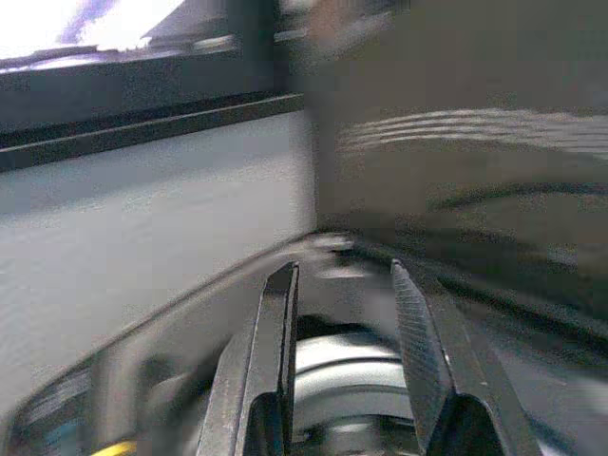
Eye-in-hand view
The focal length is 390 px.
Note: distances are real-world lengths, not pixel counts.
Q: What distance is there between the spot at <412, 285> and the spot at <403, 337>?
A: 1.4 cm
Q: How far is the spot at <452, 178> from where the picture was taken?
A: 32.7 cm
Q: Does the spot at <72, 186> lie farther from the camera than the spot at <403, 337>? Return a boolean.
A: True
